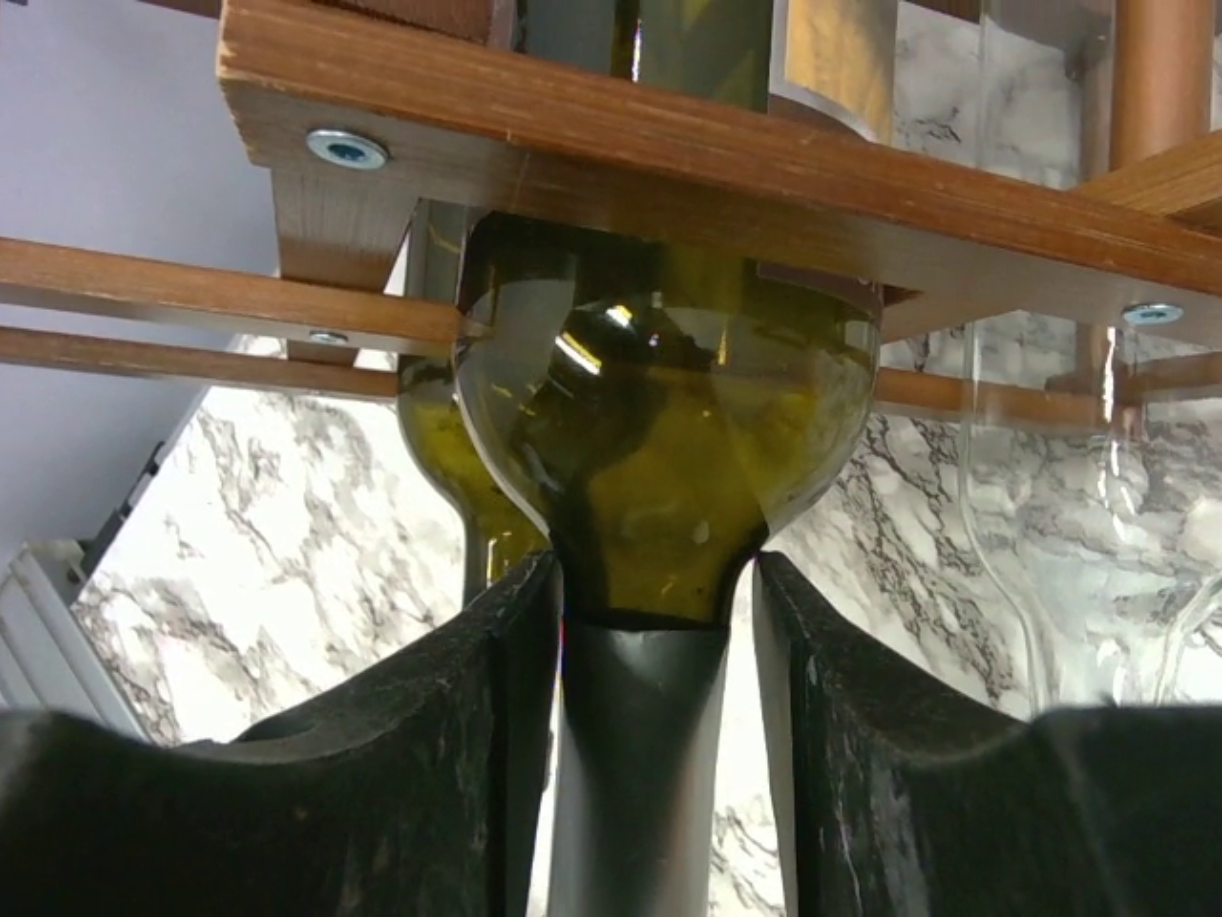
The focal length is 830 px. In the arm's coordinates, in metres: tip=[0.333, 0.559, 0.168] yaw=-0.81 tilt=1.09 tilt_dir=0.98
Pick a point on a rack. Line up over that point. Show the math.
Rack: at (520, 134)
Spot straight below the gripper: (661, 569)
Offset right in the image ~ 0.021 m, ignoring height (the point only appears left of the landing spot because of the viewpoint)
Offset up in the image ~ 0.037 m
Image right, in the arm's axes = (cos(yaw), sin(yaw)) = (cos(-0.81), sin(-0.81)) = (0.689, -0.724)
Image up, in the arm's axes = (-sin(yaw), cos(yaw)) = (0.724, 0.689)
Move = offset right * image right + offset up * image up = 0.021 * (0.689, -0.724) + 0.037 * (0.724, 0.689) = (0.041, 0.010) m
Goal = tip + move = (0.333, 0.559) + (0.041, 0.010) = (0.374, 0.569) m
Length of the move = sqrt(0.041**2 + 0.010**2) = 0.042 m
Lined up before the move (within 0.02 m)? 0.042 >= 0.02, so no
